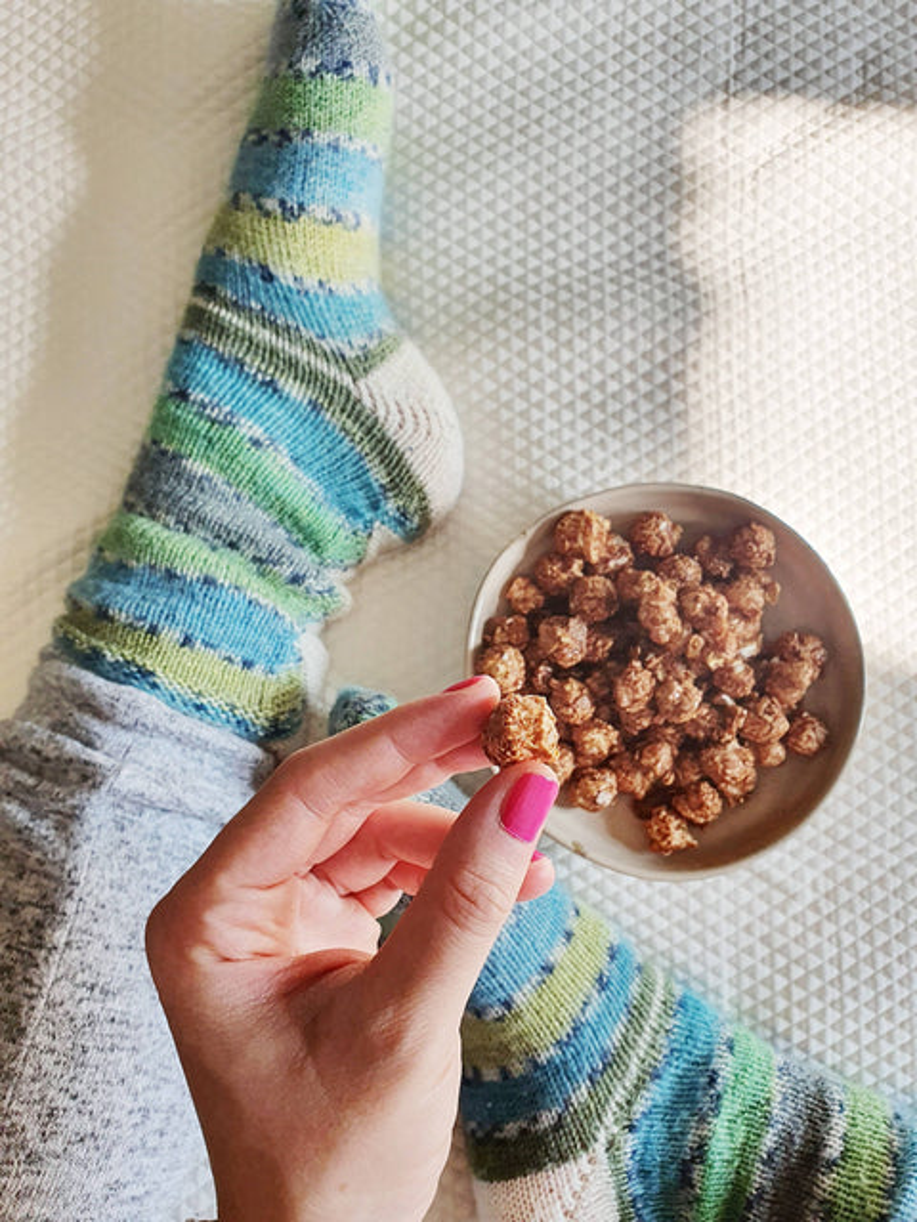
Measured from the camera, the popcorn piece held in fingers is 18.8 inches away.
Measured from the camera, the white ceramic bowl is 23.9 inches away.
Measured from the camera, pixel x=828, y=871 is 24.9 inches away.
